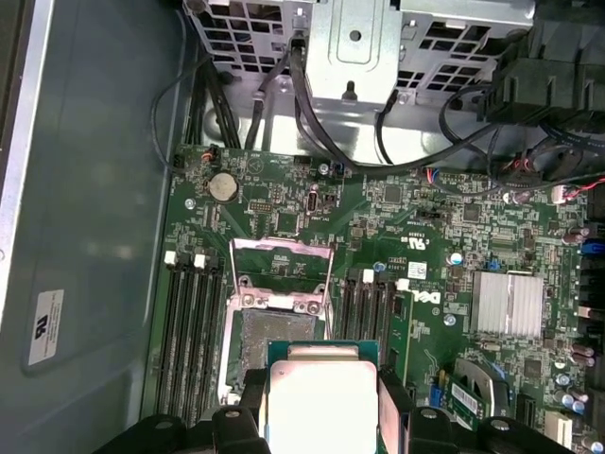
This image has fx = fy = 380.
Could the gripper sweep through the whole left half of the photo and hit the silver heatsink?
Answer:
No
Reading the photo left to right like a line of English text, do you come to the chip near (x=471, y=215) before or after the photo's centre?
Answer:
After
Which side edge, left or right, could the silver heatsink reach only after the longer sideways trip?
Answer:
Left
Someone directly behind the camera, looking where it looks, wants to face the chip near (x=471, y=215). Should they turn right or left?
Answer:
Right
